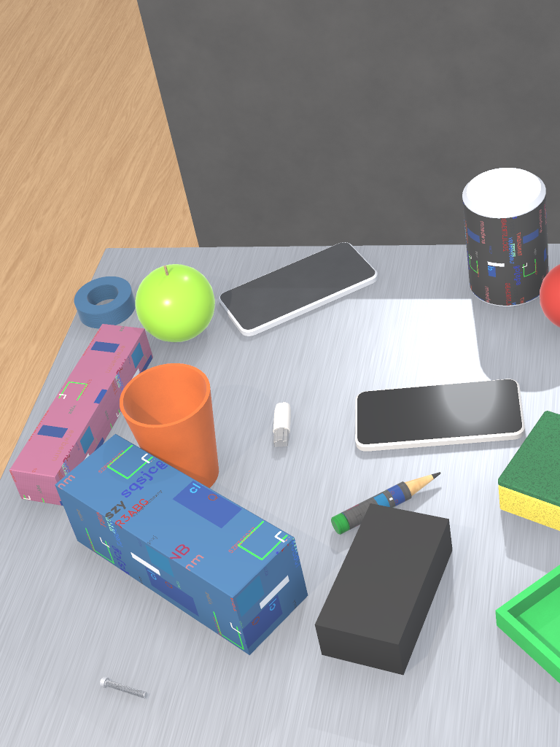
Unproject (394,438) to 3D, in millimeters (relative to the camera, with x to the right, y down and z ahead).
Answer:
(97, 55, 1128)

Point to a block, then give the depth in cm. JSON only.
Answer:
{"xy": [385, 589], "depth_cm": 97.7}

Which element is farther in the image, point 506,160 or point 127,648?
point 506,160

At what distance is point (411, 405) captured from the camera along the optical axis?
45.45 inches

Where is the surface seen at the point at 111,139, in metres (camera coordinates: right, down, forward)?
(-0.367, -0.508, 2.901)

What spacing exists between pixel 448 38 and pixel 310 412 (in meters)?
0.533

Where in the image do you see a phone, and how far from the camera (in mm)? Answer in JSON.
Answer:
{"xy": [439, 415], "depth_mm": 1140}

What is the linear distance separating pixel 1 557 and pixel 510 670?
43.1 centimetres

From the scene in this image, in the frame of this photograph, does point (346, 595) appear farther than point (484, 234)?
No

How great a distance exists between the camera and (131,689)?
0.985 meters

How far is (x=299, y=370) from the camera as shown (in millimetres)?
1223

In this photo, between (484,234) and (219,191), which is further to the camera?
(219,191)

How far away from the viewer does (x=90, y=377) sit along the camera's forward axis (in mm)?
1204

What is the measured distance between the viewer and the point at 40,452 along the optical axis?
1.142 meters

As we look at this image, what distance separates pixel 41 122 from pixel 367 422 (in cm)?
204.4

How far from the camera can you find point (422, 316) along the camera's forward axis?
1251 millimetres

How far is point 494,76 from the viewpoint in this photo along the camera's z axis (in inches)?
59.26

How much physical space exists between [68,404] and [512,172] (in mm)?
450

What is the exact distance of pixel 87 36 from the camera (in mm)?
3276
